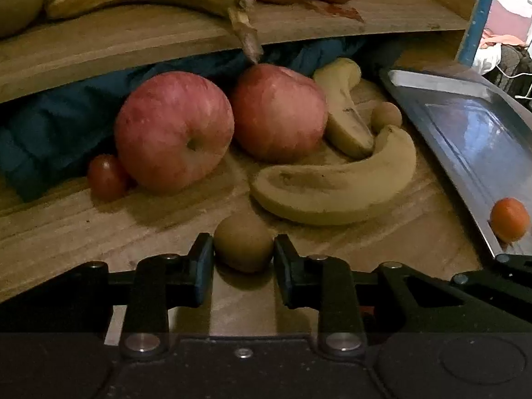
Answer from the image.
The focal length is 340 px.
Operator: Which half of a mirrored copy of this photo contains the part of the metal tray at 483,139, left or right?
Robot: Left.
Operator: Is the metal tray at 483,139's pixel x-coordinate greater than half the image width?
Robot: Yes.
